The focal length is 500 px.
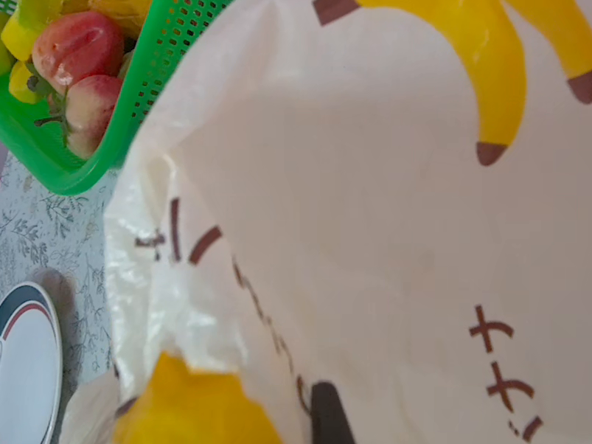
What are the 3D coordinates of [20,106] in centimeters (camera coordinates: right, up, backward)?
(-27.0, 10.9, -48.2)

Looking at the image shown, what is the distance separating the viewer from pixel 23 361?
54.7cm

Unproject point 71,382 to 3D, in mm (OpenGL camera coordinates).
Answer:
(-206, -132, -493)

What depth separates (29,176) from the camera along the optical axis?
619 millimetres

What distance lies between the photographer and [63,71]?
365mm

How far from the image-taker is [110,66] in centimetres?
37.0

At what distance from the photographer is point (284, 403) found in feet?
0.269

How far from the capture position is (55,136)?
1.420 feet

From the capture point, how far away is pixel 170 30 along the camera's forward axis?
329 millimetres

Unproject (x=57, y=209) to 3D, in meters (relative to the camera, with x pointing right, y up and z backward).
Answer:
(-0.263, 0.018, -0.563)

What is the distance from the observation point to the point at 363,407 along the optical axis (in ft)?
0.370

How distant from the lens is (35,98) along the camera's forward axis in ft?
1.542
